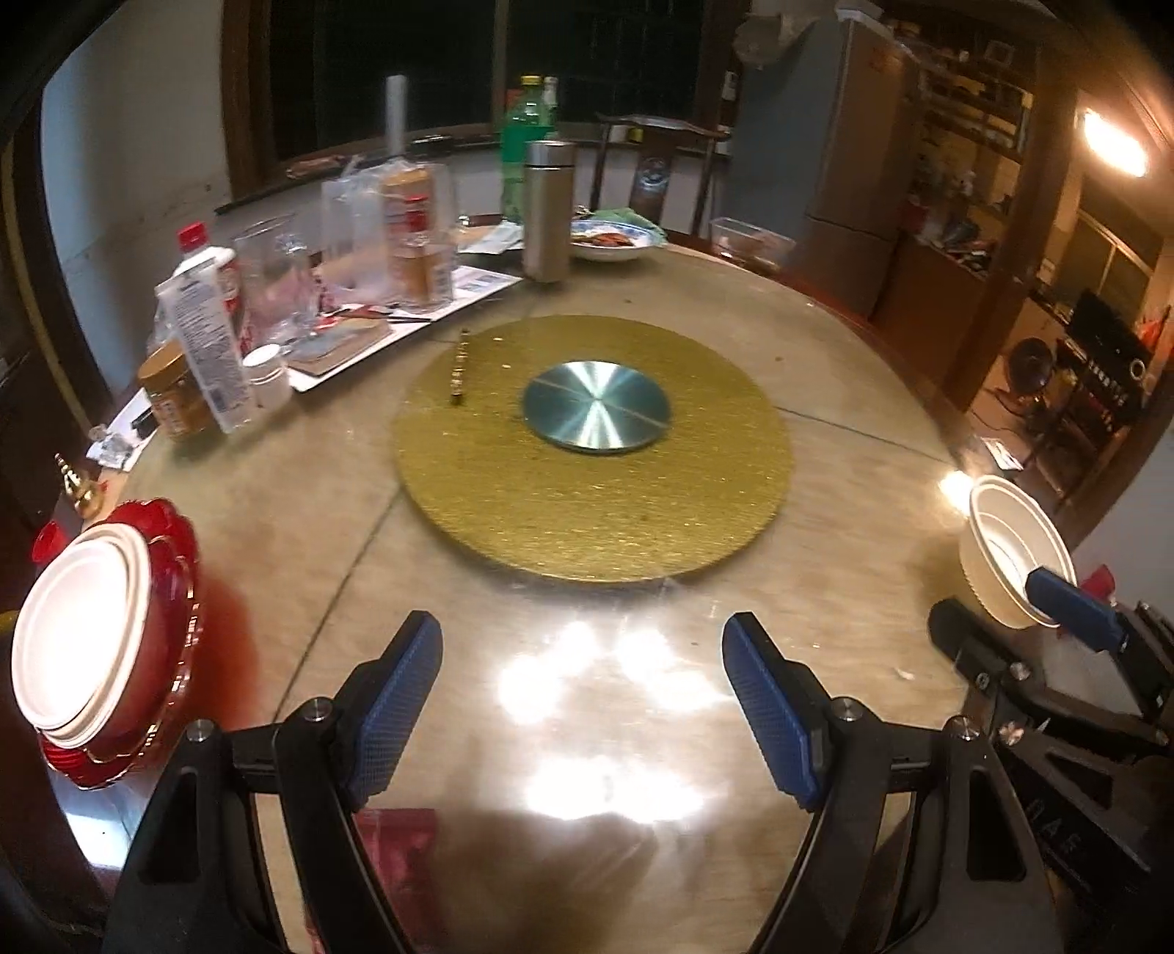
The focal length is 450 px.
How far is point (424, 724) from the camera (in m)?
0.217
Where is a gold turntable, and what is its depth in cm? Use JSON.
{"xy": [595, 448], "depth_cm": 33.1}
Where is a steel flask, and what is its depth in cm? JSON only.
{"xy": [547, 210], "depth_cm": 47.0}
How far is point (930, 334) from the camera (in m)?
1.456
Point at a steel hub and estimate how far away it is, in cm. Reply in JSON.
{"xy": [596, 404], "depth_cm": 36.5}
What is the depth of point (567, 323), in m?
0.463
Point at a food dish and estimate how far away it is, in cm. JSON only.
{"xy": [610, 243], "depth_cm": 62.6}
